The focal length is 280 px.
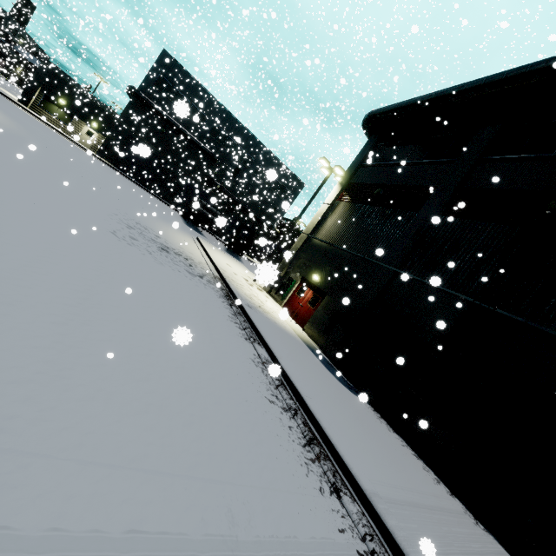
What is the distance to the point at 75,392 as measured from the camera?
312 cm

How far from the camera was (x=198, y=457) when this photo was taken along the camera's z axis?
338cm

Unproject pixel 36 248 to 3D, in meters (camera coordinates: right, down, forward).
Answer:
(-4.68, -0.57, 5.40)

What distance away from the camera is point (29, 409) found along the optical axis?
8.64ft

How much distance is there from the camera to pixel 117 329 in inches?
185

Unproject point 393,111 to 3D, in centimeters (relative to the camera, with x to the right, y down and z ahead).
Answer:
(686, -991, 1656)

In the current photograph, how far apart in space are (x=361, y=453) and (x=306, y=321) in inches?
377

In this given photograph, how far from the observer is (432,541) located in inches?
177

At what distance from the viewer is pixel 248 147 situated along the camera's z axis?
4034 cm

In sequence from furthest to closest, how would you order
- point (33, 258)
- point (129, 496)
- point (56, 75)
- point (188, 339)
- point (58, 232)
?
1. point (56, 75)
2. point (58, 232)
3. point (33, 258)
4. point (129, 496)
5. point (188, 339)

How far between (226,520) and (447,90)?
708 inches

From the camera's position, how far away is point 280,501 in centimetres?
359

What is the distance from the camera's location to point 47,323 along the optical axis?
3.79 m

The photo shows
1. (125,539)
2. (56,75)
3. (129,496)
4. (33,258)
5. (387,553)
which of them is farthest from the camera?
(56,75)

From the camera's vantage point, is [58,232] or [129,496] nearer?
[129,496]

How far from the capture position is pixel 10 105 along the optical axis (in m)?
24.9

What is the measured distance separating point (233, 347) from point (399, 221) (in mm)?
10610

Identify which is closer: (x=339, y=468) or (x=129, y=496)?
(x=129, y=496)

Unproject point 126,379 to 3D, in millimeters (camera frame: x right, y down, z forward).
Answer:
(-2073, 1384, 3801)

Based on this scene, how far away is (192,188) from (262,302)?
30755 millimetres

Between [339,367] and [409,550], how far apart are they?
320 inches

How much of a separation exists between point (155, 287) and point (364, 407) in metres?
7.52

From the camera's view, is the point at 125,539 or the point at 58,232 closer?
the point at 125,539
